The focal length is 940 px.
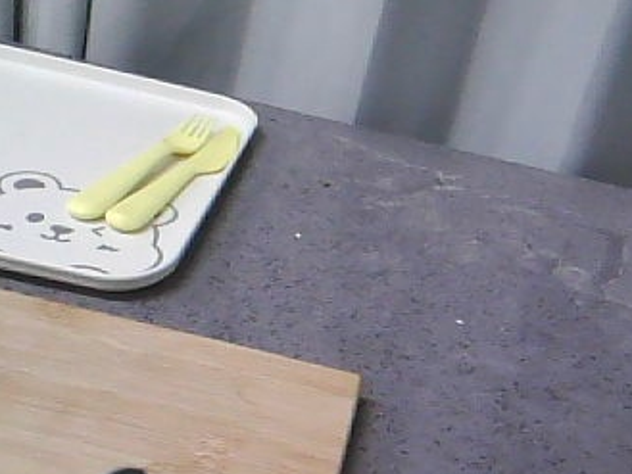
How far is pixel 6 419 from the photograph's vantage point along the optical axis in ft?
1.255

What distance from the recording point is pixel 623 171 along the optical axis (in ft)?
2.398

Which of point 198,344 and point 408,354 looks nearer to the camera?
point 198,344

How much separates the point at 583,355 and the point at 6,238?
0.316m

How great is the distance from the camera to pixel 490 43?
715 mm

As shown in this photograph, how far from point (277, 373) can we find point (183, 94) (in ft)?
1.075

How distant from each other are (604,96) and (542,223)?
5.16 inches

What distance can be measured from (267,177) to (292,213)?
0.050 meters

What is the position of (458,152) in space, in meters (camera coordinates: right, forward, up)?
(0.110, 0.730, 0.066)

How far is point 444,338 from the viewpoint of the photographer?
505mm

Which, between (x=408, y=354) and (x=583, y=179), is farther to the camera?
(x=583, y=179)

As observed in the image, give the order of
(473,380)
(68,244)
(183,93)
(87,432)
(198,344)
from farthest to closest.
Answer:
(183,93), (68,244), (473,380), (198,344), (87,432)

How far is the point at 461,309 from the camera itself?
53.2 cm

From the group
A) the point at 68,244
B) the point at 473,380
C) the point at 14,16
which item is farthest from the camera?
the point at 14,16

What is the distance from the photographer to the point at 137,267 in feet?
1.667

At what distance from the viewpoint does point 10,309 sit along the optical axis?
441 millimetres

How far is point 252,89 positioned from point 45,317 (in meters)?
0.387

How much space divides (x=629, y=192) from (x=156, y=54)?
0.391 metres

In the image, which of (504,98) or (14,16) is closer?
(504,98)

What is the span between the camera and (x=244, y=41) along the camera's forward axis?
2.548ft

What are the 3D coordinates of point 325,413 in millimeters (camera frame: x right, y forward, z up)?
(4, 411, -77)

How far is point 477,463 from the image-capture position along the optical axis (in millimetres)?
422

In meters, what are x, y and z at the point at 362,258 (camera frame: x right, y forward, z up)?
(0.028, 0.566, -0.013)
